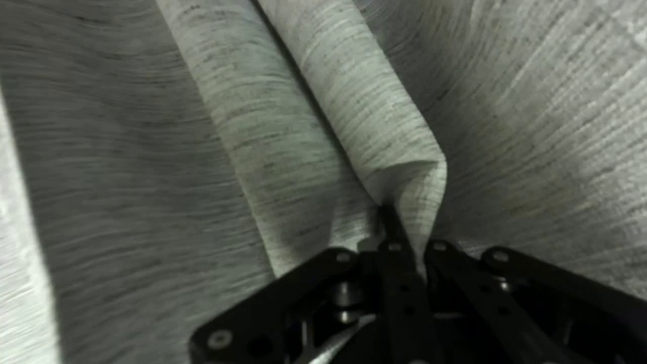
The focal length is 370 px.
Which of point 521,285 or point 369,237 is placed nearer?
point 521,285

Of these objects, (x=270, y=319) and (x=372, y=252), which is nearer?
(x=270, y=319)

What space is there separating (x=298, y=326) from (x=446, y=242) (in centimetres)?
6.0

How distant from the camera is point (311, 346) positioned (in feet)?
0.355

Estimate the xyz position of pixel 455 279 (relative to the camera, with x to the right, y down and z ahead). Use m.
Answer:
(0.035, 0.026, 0.101)

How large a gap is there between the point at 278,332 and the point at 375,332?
0.078 feet

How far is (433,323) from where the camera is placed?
0.275ft

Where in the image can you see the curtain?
(283, 151)

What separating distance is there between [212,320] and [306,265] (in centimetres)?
3.3

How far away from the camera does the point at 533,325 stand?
8.1 cm

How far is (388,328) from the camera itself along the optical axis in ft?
0.270

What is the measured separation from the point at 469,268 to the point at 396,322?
0.117ft

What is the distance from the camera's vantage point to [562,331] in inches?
4.05

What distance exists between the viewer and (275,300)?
0.325ft

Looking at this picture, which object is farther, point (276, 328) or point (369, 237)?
point (369, 237)

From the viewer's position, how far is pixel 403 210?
14.8 cm

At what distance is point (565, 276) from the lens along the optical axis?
0.108m

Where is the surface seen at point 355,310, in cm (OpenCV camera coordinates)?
(1.0, 4.2, 12.1)
